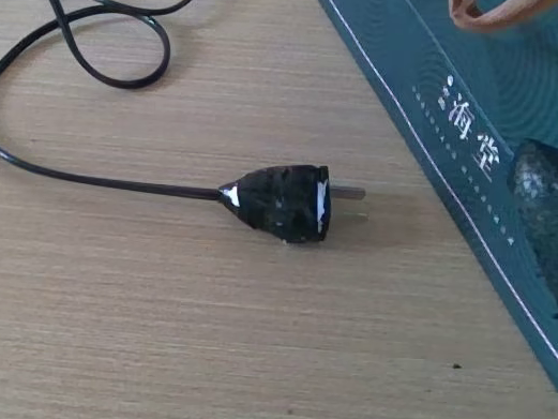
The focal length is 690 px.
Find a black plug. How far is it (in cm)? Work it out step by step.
Position in the image: (279, 198)
Edges: (292, 165), (292, 242)
Span in pixels = 242 - 165 = 77 px
Physical span ~ 3.2 cm
Distance = focal length * physical span / span in pixels = 690 * 3.2 / 77 = 28.7 cm
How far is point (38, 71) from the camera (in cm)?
36.5
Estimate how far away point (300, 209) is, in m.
0.281
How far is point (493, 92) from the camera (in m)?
0.258
